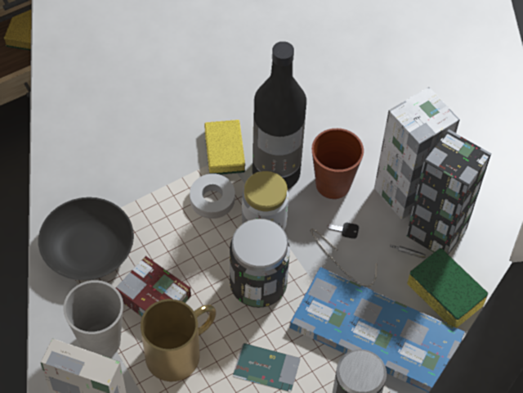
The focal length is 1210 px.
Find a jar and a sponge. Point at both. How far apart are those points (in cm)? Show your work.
Jar: at (259, 263), depth ≈ 166.7 cm
Sponge: at (447, 288), depth ≈ 174.8 cm
Offset in the image plane ≈ 27.4 cm
Depth offset = 174.8 − 166.7 = 8.1 cm
Total distance = √(offset in the image plane² + depth offset²) = √(27.4² + 8.1²) = 28.6 cm
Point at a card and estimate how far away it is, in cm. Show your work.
Position in the image: (266, 367)
Edges: (237, 359), (295, 374)
Size in the image = √((295 − 237)² + (374 − 359)²) = 60 px
True size ≈ 8.5 cm
Distance from the camera = focal length × true size ÷ size in the image = 1210 × 8.5 ÷ 60 = 171.4 cm
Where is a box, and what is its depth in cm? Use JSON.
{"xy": [376, 328], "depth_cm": 173.2}
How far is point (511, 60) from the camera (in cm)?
201.7
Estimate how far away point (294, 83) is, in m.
1.695
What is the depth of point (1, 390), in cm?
233.2
